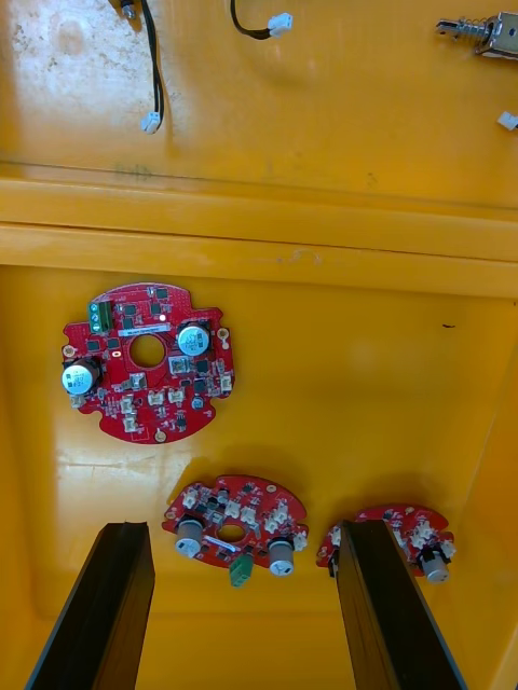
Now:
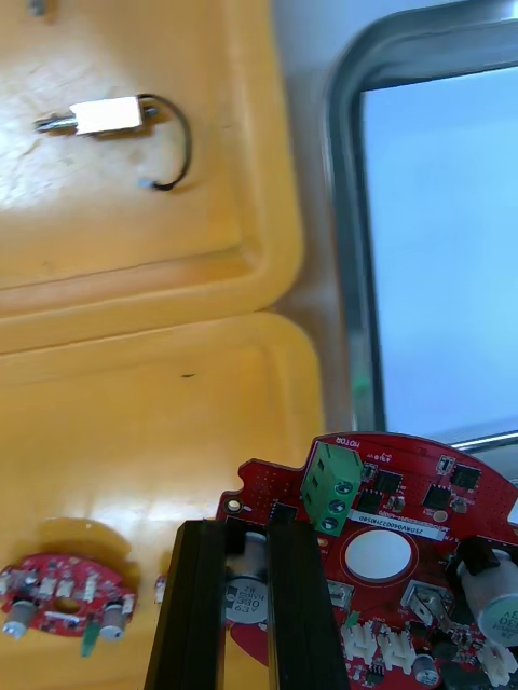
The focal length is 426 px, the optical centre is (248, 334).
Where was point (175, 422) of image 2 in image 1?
[414, 369]
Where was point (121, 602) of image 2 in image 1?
[290, 539]
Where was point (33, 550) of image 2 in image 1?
[217, 471]
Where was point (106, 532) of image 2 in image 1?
[297, 466]
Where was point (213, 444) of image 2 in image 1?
[437, 400]
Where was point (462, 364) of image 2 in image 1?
out of view
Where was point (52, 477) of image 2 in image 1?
[272, 398]
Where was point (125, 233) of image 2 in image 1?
[459, 167]
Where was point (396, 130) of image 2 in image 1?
out of view
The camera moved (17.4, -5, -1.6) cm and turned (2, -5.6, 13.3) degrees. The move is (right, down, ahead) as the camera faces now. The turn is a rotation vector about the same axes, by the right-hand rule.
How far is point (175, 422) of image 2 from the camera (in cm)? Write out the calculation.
Same point in image 1: (414, 369)
Lens distortion: small
With the camera's turn undone = (414, 369) rotated by (-2, 5.6, -13.3) degrees = (470, 340)
Disparity in x = 470 - 175 = 295 px
Pixels from centre = 470 - 248 = 222 px
Depth = (focal length * move right - pixels from centre * move ahead) / disparity = (426 * 17.4 - 222 * (-1.6)) / 295 = (7412.4 - (-355.2)) / 295 = 7767.6 / 295 = 26.3 cm
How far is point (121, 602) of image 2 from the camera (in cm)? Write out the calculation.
Same point in image 1: (290, 539)
Lens distortion: small
With the camera's turn undone = (290, 539) rotated by (-2, 5.6, -13.3) degrees = (383, 541)
Disparity in x = 383 - 121 = 262 px
Pixels from centre = 383 - 248 = 135 px
Depth = (focal length * move right - pixels from centre * move ahead) / disparity = (426 * 17.4 - 135 * (-1.6)) / 262 = (7412.4 - (-216)) / 262 = 7628.4 / 262 = 29.1 cm
